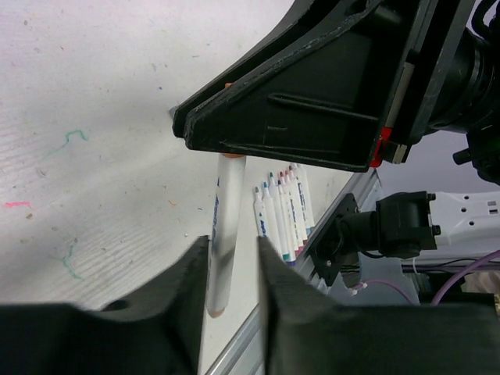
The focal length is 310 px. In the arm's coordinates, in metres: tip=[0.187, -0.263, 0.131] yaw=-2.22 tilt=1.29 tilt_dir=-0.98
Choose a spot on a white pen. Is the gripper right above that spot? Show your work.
White pen: pixel (283, 195)
Spot straight below the gripper: (117, 255)
Gap right in the picture ≈ 0.210 m
Gap up in the picture ≈ 0.092 m
Picture right, in the arm's axes = (cos(yaw), sin(yaw)) = (cos(-2.22), sin(-2.22)) = (-0.605, -0.797)
Picture up, in the arm's axes = (-sin(yaw), cos(yaw)) = (0.797, -0.605)
Move = gap right × picture right + gap up × picture up = 0.210 × (-0.605, -0.797) + 0.092 × (0.797, -0.605) = (-0.054, -0.223) m
Goal = tip + move = (0.187, -0.263) + (-0.054, -0.223) = (0.133, -0.486) m
Distance to move = √((-0.054)² + (-0.223)²) = 0.229 m
Lined up (within 0.02 m)? 0.229 ≥ 0.02, so no
